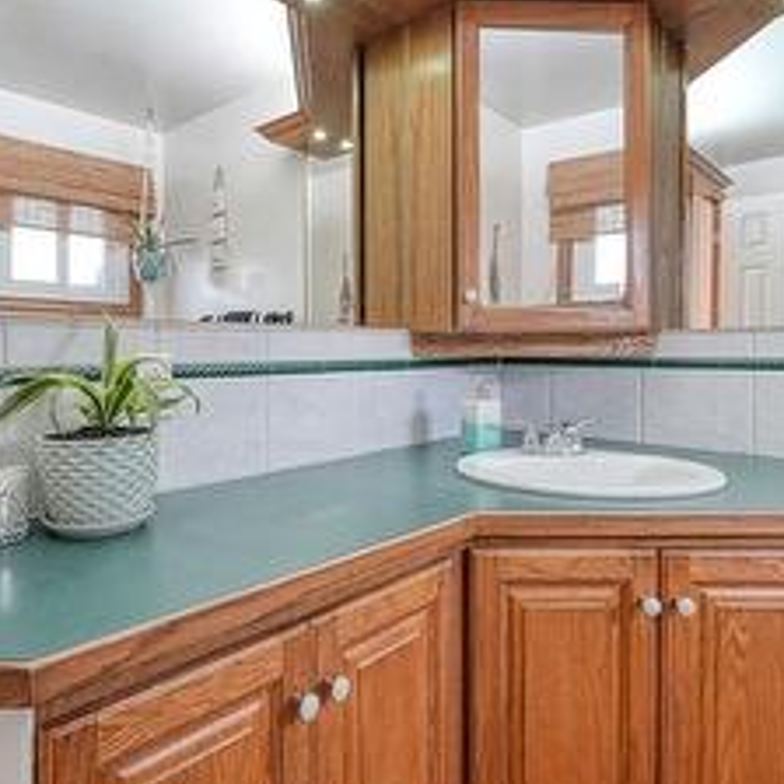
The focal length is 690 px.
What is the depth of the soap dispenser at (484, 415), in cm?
151.6
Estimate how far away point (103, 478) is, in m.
0.876
